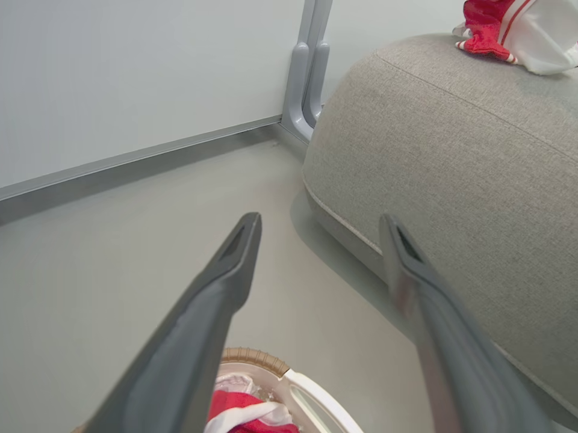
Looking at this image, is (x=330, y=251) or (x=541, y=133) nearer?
(x=541, y=133)

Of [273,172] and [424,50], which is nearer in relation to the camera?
[424,50]

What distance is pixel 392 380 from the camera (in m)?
0.397

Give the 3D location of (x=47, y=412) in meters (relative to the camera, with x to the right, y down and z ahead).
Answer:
(-0.254, 0.207, 0.316)

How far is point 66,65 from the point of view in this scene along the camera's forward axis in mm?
364

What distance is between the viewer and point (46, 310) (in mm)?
384

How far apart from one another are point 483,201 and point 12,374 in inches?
21.16

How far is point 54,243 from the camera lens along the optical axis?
0.446 metres

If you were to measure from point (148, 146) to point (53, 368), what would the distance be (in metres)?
0.341

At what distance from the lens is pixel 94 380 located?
1.130 feet

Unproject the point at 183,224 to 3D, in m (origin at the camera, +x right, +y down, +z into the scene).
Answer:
(-0.176, 0.012, 0.514)

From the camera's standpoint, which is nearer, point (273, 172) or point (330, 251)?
point (330, 251)

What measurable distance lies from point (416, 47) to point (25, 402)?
0.594m

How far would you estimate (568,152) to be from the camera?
0.781ft

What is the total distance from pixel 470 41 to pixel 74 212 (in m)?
0.615

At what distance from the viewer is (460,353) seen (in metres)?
0.058

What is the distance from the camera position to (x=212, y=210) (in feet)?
1.791
